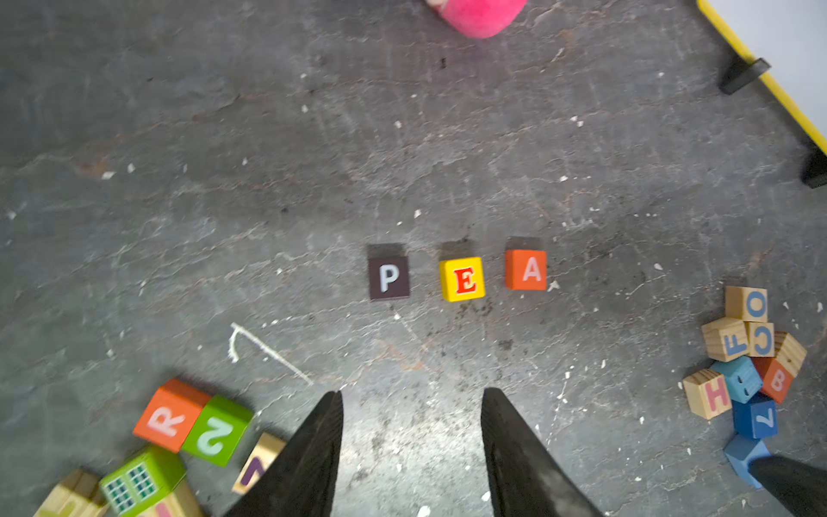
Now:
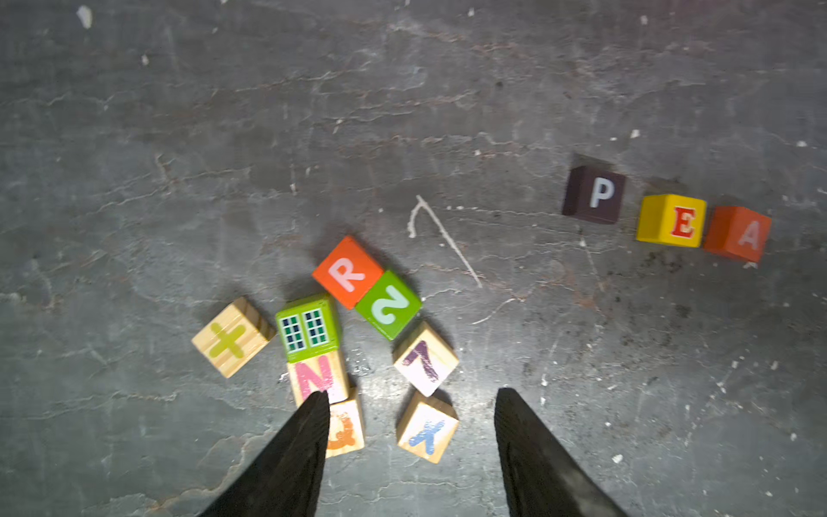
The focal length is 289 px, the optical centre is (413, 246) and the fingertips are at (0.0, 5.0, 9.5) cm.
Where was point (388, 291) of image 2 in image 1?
[210, 423]
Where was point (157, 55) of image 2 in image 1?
out of view
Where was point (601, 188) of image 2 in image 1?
[387, 274]
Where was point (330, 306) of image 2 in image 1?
[154, 456]
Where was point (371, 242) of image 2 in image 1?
[196, 379]
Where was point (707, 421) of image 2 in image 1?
[559, 433]
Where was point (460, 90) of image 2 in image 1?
[250, 225]
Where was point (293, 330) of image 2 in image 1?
[120, 491]
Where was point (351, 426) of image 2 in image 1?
out of view
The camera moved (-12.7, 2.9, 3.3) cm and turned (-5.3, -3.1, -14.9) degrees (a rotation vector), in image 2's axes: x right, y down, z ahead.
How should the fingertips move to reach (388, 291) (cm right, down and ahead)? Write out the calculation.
In image 1: (210, 423)
Lens distortion: small
With the camera's turn undone = (210, 423) rotated by (5.3, 3.1, 14.9) degrees = (208, 332)
Disparity in x = 208 − 388 = -180 px
Pixels from centre = 208 − 413 = -205 px
Depth = (focal length × move right − pixels from centre × move ahead) ÷ disparity = (289 × (-12.7) − (-205) × 3.3) ÷ (-180) = (-3670.3 − (-676.5)) ÷ (-180) = -2993.8 ÷ (-180) = 16.6 cm
Right of the camera ≈ -1.4 cm
Down from the camera ≈ 2.4 cm
Offset = (right, down, depth) − fingertips = (-1.4, 2.4, 16.6) − (0.0, 5.0, 9.5) = (-1.4, -2.6, 7.1) cm
Between the fingers? no
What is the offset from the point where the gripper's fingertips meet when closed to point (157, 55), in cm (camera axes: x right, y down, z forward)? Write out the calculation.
In image 1: out of view, so can't triangulate
Depth by eye ≈ 16.0 cm
Right of the camera ≈ -14.2 cm
Down from the camera ≈ -9.9 cm
Offset = (right, down, depth) − fingertips = (-14.2, -9.9, 16.0) − (0.0, 5.0, 9.5) = (-14.2, -14.9, 6.5) cm
Between the fingers? no
